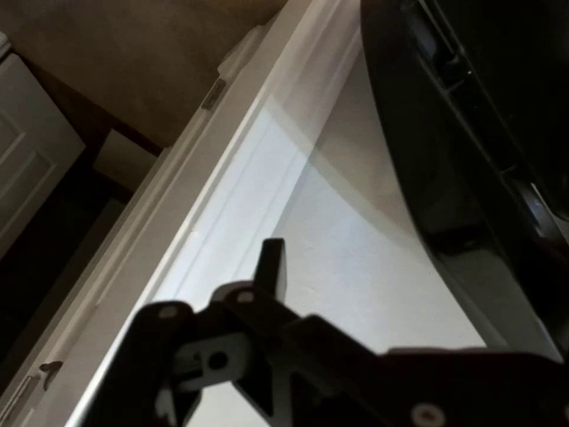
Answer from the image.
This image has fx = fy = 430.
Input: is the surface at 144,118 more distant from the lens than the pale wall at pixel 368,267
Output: yes
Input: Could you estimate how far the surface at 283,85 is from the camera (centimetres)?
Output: approximately 35.8cm
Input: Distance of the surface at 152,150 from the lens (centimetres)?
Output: approximately 189.4cm
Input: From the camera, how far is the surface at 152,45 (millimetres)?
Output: approximately 1360mm
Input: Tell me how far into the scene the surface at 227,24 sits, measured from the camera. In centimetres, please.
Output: approximately 117.2cm
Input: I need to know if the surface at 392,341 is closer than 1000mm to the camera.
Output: yes
